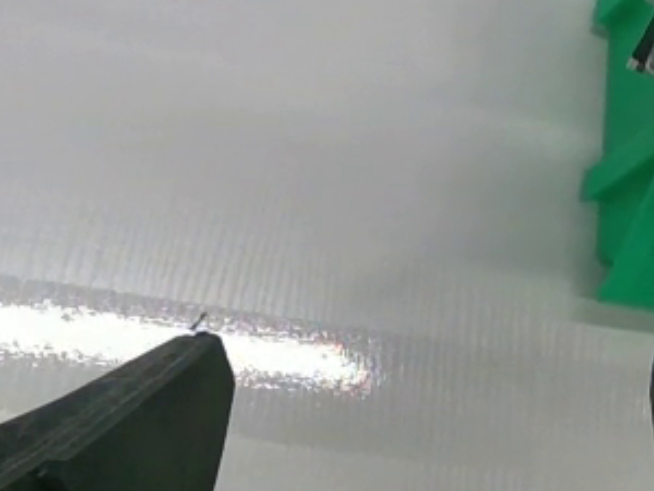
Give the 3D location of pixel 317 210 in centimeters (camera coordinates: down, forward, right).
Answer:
(-1.5, 35.4, -0.3)

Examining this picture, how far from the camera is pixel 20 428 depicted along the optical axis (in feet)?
0.340

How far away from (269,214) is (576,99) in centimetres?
15.1

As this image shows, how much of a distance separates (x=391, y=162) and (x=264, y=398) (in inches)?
4.35

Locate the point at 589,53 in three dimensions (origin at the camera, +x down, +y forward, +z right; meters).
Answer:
(-0.091, 0.391, 0.124)

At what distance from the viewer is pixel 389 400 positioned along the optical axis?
33.8cm

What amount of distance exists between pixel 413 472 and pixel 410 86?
6.46 inches

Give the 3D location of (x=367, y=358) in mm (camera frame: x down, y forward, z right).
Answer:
(44, 341, 16)

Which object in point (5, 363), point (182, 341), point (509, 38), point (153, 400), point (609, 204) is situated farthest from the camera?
point (509, 38)

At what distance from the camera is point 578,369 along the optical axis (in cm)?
34.9

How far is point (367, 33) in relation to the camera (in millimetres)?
379

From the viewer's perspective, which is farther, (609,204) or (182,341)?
(609,204)

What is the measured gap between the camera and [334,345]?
341 millimetres

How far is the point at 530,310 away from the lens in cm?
35.4

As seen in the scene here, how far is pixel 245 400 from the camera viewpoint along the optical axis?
0.333 metres

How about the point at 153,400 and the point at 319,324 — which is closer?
the point at 153,400

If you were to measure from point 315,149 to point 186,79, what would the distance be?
59 mm

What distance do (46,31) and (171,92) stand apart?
5.4cm

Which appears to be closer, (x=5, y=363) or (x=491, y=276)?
(x=5, y=363)

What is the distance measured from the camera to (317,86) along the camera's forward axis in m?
0.369

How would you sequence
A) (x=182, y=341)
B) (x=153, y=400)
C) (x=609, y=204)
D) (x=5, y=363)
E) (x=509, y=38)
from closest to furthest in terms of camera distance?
(x=153, y=400), (x=182, y=341), (x=5, y=363), (x=609, y=204), (x=509, y=38)

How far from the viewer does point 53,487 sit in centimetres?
9.2

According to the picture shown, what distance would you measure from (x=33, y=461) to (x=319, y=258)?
259 millimetres
